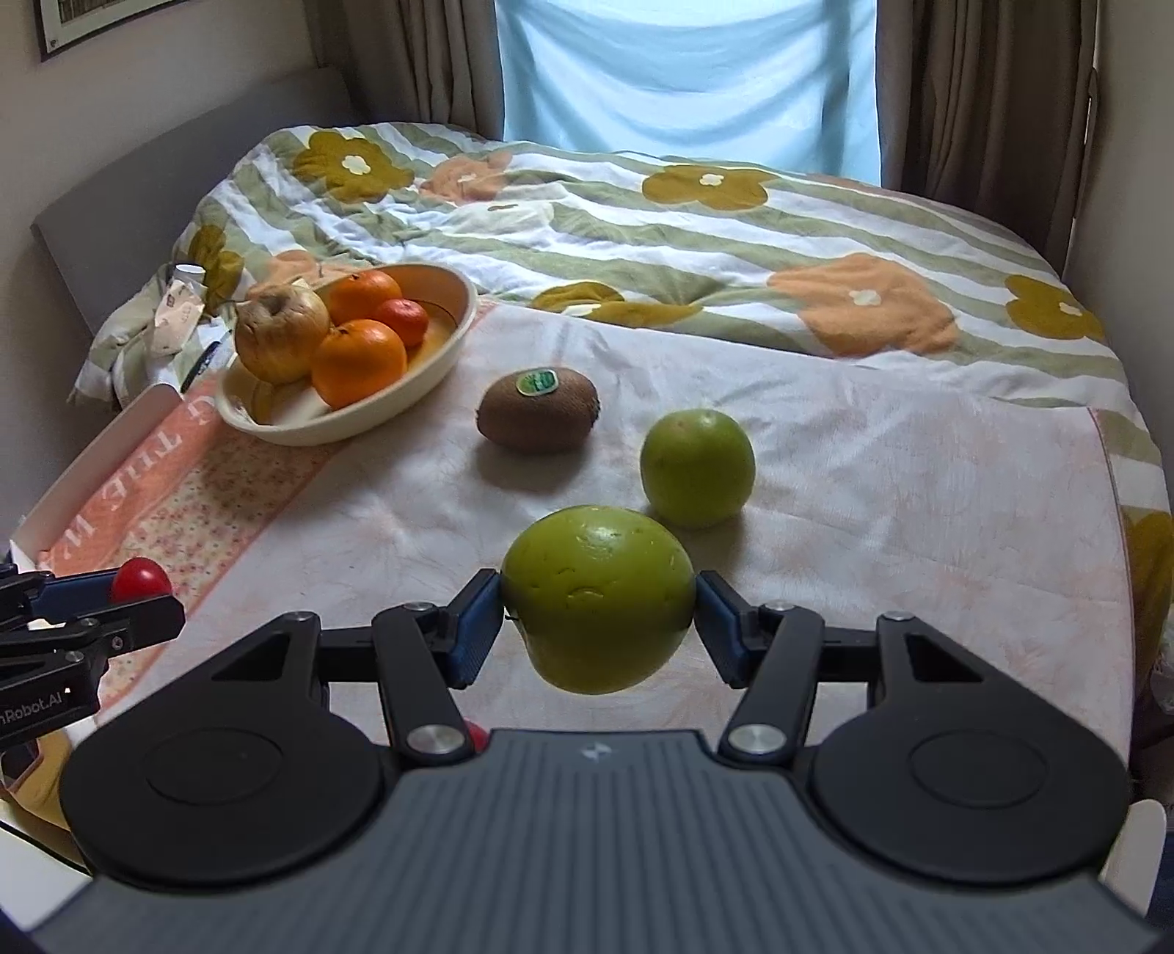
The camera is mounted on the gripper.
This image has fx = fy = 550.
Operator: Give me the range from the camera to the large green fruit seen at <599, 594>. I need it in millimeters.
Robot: 119 millimeters
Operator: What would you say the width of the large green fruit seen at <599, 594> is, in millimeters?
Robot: 45 millimeters
